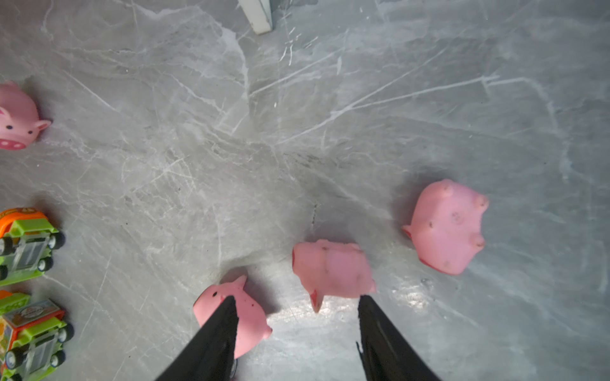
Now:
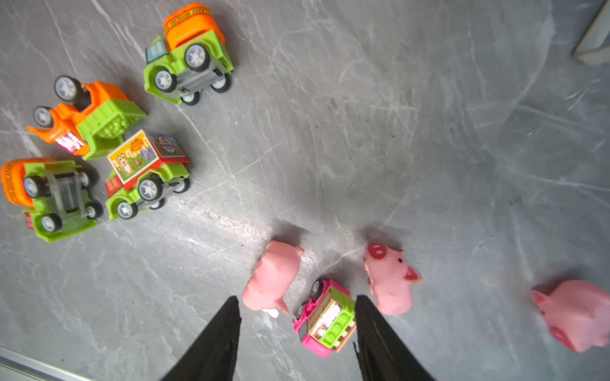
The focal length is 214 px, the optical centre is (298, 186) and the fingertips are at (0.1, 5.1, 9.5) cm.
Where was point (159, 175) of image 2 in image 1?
[20, 342]
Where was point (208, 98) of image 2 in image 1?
[57, 256]
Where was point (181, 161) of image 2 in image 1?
[53, 315]
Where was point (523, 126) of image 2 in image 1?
[266, 104]
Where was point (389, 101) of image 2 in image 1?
[161, 168]
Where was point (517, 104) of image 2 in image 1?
[248, 95]
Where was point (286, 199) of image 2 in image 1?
[138, 294]
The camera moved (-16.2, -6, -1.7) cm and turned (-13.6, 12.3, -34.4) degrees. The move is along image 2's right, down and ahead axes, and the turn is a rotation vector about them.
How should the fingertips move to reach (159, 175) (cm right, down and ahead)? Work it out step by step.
Same point in image 1: (20, 342)
Lens distortion: small
Corrected for the turn = (20, 342) rotated by (13.6, -12.3, 34.4) degrees = (-178, 70)
Parallax in x = -178 - 159 = -337 px
Pixels from centre = -178 - 298 = -476 px
Depth = (focal length * move right - pixels from centre * move ahead) / parallax = (214 * (-16.2) - (-476) * (-1.7)) / (-337) = (-3466.8 - 809.2) / (-337) = -4276 / (-337) = 12.7 cm
Right of the camera = (x - centre x) * depth / focal length = (159 - 298) * 12.7 / 214 = -8.2 cm
Down from the camera = (y - centre y) * depth / focal length = (175 - 186) * 12.7 / 214 = -0.7 cm
Offset = (right, down, depth) - fingertips = (-8.2, -0.7, 12.7) - (0.1, 5.1, 9.5) = (-8.3, -5.8, 3.2) cm
Is that point where the fingertips would close? no
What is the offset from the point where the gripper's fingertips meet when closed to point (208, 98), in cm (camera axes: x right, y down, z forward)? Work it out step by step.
Same point in image 1: (57, 256)
Lens distortion: small
Corrected for the turn = (57, 256) rotated by (13.6, -12.3, 34.4) degrees = (-76, -2)
Parallax in x = -76 - 208 = -284 px
Pixels from centre = -76 - 298 = -374 px
Depth = (focal length * move right - pixels from centre * move ahead) / parallax = (214 * (-16.2) - (-374) * (-1.7)) / (-284) = (-3466.8 - 635.8) / (-284) = -4102.6 / (-284) = 14.4 cm
Right of the camera: about -6.1 cm
Down from the camera: about -5.6 cm
Offset = (right, down, depth) - fingertips = (-6.1, -5.6, 14.4) - (0.1, 5.1, 9.5) = (-6.2, -10.7, 4.9) cm
Is that point where the fingertips would close? no
